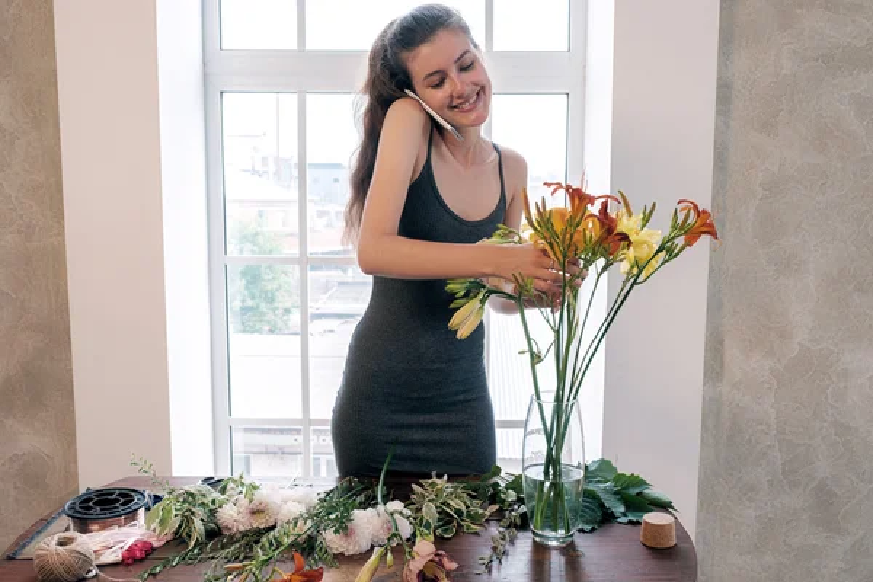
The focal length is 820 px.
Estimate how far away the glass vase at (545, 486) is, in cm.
117.1
